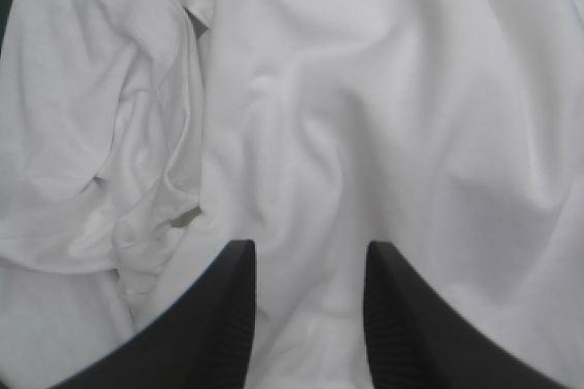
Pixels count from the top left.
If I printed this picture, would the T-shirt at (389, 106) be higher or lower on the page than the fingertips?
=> In the picture, the T-shirt at (389, 106) appears higher than the fingertips.
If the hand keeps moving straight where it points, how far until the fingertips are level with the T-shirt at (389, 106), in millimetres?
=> 88 mm forward.
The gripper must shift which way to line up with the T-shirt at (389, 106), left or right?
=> Right, as far as I can tell.
